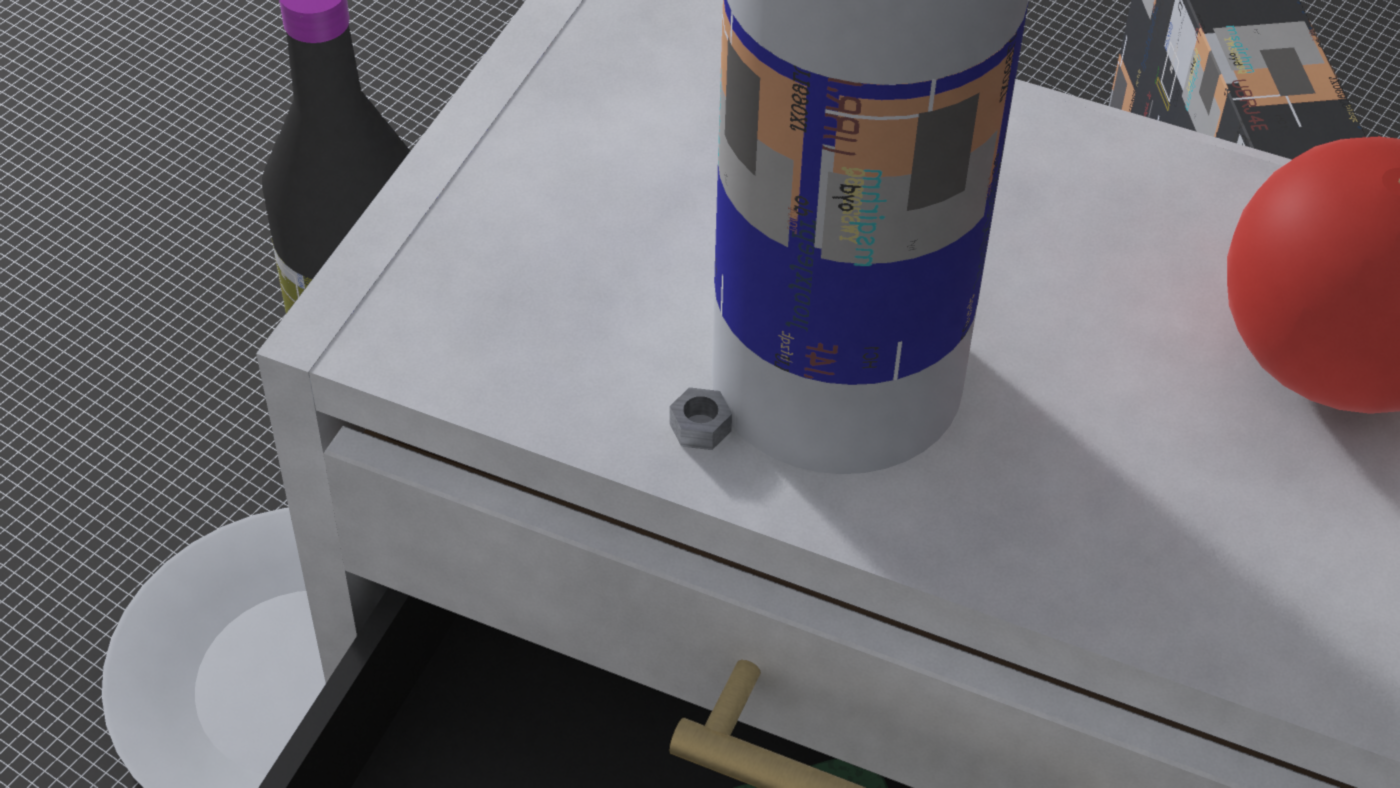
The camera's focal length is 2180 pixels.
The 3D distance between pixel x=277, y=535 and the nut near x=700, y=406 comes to 54.3 centimetres.
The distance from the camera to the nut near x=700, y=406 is 64.4 centimetres.
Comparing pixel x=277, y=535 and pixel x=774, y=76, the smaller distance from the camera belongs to pixel x=774, y=76.
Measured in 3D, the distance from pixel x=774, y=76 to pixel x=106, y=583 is 70.9 centimetres.
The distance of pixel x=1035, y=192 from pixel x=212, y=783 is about 54.3 centimetres.
